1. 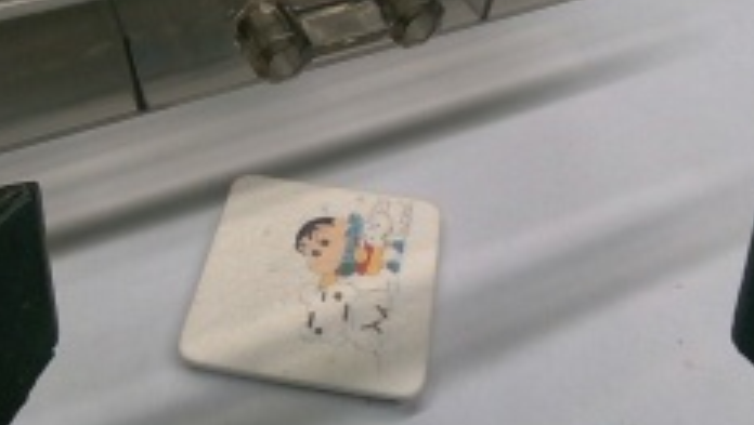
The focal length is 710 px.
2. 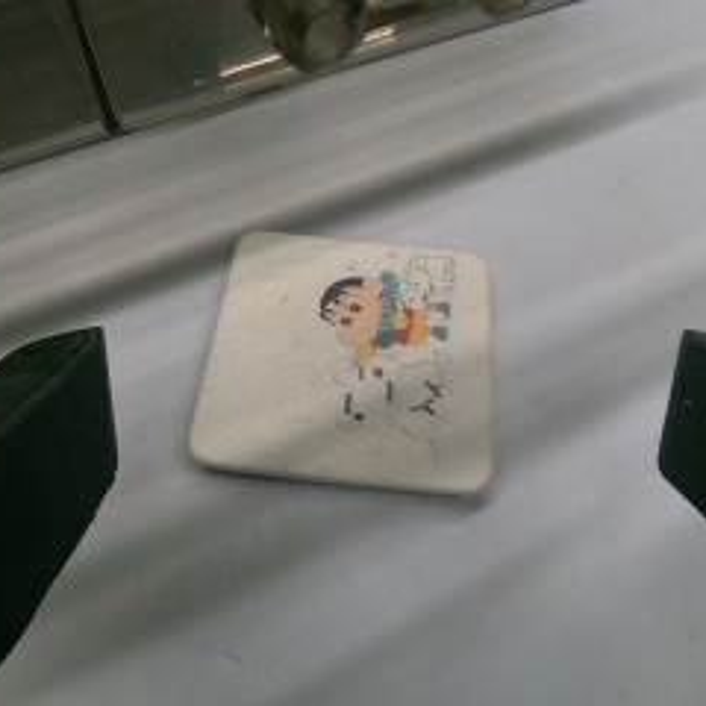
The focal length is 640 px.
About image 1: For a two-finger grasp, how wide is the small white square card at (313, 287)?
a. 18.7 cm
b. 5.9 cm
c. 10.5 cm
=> b.
